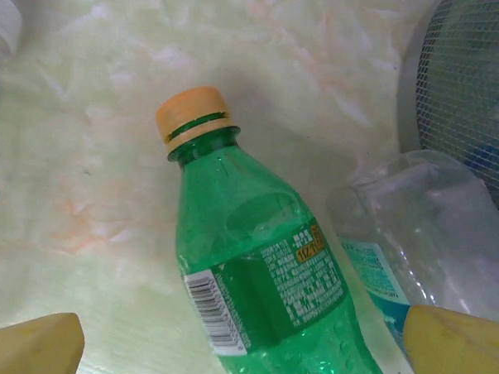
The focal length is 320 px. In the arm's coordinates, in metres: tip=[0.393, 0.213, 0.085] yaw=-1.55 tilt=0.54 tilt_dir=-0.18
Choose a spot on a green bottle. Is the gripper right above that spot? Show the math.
Green bottle: pixel (259, 274)
Going straight down, the gripper lands at: (238, 314)
Gap right in the picture ≈ 0.006 m
Gap up in the picture ≈ 0.013 m
Picture right, in the arm's axes = (cos(yaw), sin(yaw)) = (cos(-1.55), sin(-1.55)) = (0.021, -1.000)
Picture up, in the arm's axes = (-sin(yaw), cos(yaw)) = (1.000, 0.021)
Move = gap right × picture right + gap up × picture up = 0.006 × (0.021, -1.000) + 0.013 × (1.000, 0.021) = (0.013, -0.006) m
New position = tip + move = (0.393, 0.213) + (0.013, -0.006) = (0.406, 0.207) m
Distance to move = √(0.013² + (-0.006)²) = 0.014 m
Lined up (within 0.02 m)? 0.014 < 0.02, so yes
